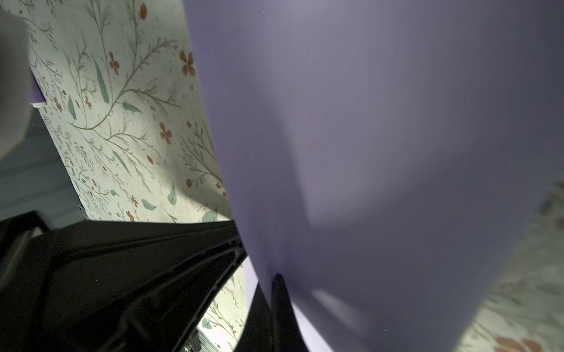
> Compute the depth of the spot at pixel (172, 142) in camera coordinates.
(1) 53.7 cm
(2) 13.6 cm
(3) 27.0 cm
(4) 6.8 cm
(2)
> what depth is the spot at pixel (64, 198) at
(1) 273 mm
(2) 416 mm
(2)
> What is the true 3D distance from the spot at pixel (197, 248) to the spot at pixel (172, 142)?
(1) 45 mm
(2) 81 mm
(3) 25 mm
(2)
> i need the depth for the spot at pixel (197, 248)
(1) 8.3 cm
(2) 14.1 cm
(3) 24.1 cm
(1)
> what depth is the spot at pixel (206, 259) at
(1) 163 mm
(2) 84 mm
(2)
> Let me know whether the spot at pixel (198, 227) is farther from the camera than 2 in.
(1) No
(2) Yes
(2)
